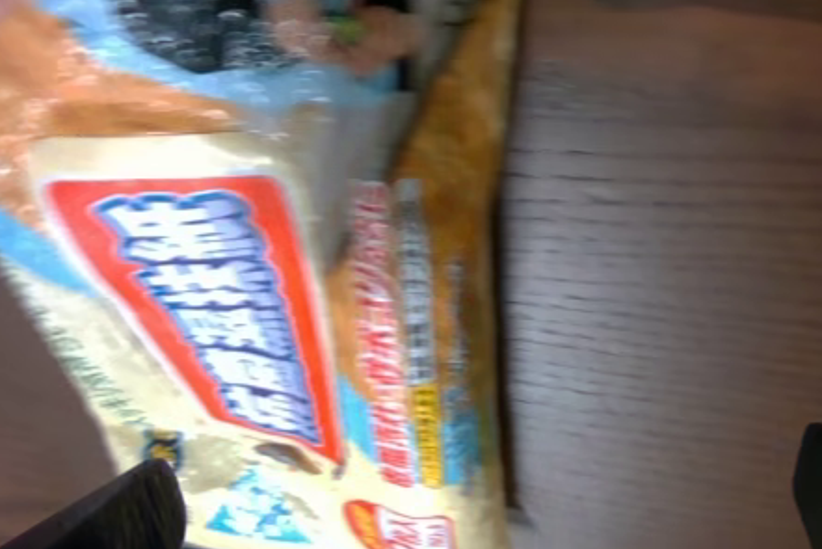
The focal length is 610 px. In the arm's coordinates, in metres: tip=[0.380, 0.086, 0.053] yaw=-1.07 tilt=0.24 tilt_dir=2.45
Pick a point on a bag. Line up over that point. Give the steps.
Bag: pixel (211, 108)
Where the gripper would land: (526, 287)
Error right in the image: about -0.046 m
Error up in the image: about 0.054 m
Image right, in the arm's axes = (cos(yaw), sin(yaw)) = (cos(-1.07), sin(-1.07)) = (0.480, -0.877)
Image up, in the arm's axes = (-sin(yaw), cos(yaw)) = (0.877, 0.480)
Move = error right * image right + error up * image up = -0.046 * (0.480, -0.877) + 0.054 * (0.877, 0.480) = (0.025, 0.066) m
New position = tip + move = (0.380, 0.086) + (0.025, 0.066) = (0.405, 0.152) m
Distance to move = sqrt(0.025^2 + 0.066^2) = 0.071 m
Lined up before moving (within 0.02 m)? 0.071 >= 0.02, so no
